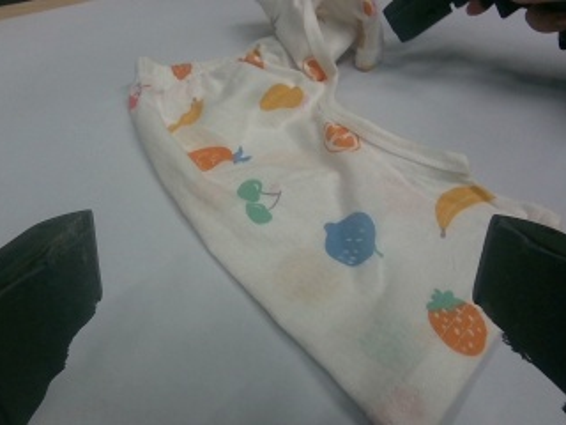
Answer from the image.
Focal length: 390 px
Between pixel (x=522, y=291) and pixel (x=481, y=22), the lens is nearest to pixel (x=522, y=291).
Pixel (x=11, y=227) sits 17.4 centimeters from the camera.
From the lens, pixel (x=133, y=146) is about 22.6 centimeters away.
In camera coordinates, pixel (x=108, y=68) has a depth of 29.0 centimeters.
